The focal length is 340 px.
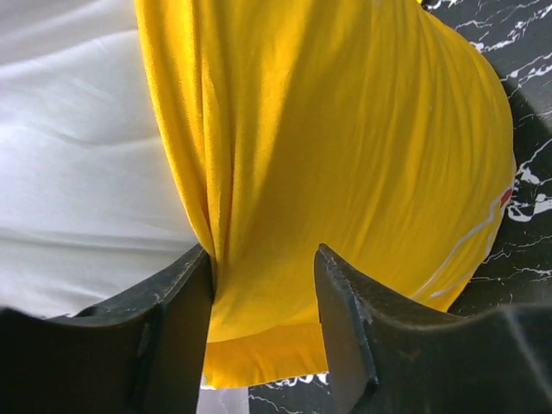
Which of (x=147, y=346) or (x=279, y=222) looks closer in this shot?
(x=147, y=346)

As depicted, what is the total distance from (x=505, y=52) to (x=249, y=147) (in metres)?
0.378

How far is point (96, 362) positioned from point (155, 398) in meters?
0.028

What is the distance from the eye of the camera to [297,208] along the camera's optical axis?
15.0 centimetres

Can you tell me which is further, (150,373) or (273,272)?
(273,272)

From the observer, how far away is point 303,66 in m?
0.135

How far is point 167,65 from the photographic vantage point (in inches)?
4.44

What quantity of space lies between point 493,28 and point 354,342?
1.432 feet

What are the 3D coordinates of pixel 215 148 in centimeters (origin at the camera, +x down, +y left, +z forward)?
(-2.1, 1.9, 11.6)

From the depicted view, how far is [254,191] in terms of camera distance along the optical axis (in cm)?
13.0

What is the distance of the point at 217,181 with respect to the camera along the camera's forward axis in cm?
11.9

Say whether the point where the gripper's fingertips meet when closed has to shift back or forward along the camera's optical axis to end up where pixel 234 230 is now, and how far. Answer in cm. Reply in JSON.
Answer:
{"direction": "back", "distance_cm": 2.0}

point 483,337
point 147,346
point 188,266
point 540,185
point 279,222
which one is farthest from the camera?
point 540,185

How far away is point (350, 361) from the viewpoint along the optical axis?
0.083m

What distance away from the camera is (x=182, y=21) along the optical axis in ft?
0.362

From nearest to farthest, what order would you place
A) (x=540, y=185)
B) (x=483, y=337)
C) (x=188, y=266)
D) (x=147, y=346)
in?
(x=483, y=337) → (x=147, y=346) → (x=188, y=266) → (x=540, y=185)

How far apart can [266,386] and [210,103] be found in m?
0.598

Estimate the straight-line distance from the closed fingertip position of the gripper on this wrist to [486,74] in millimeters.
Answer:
248

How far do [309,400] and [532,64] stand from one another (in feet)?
1.702

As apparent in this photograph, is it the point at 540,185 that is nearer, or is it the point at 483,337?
the point at 483,337

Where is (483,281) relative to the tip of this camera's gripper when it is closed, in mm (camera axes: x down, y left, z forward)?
(57, -225, 200)

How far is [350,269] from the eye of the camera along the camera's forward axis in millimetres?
110

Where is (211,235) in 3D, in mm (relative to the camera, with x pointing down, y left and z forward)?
(10, 22, 127)

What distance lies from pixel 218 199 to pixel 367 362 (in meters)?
0.073

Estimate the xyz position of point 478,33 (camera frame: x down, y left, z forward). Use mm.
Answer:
(-201, -239, 382)

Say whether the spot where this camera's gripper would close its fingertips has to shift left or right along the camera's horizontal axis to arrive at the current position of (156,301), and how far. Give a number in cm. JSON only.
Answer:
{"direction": "left", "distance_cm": 2.6}

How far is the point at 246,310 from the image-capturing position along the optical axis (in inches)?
6.05
